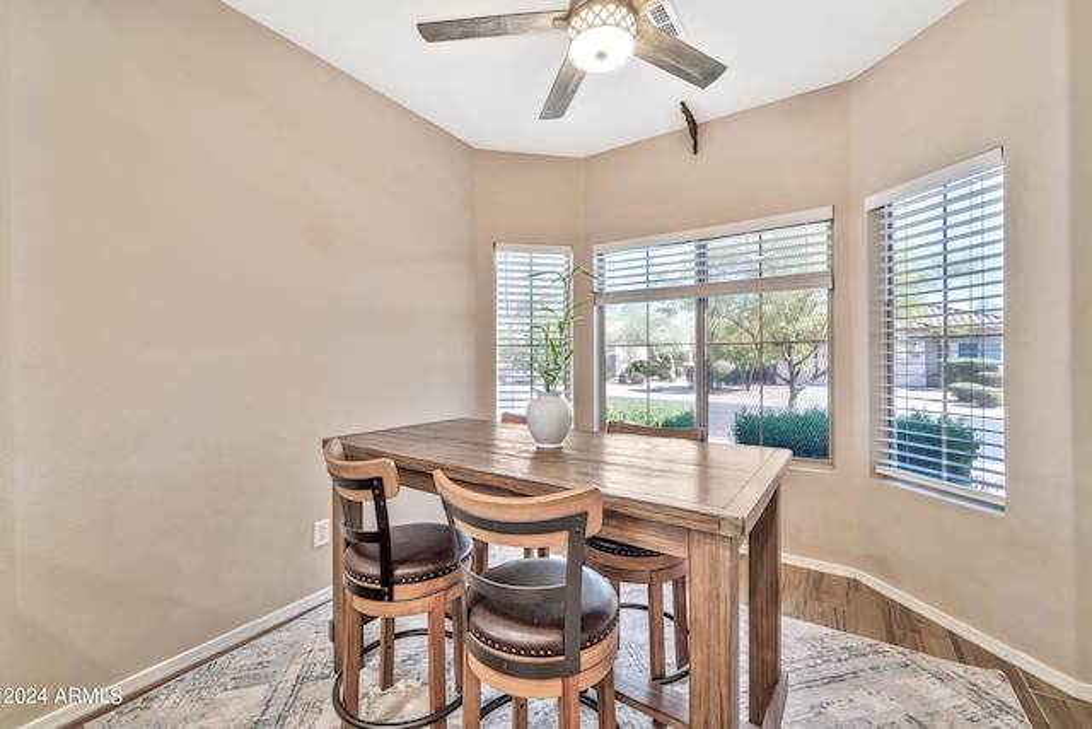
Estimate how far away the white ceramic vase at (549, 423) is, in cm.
176.7
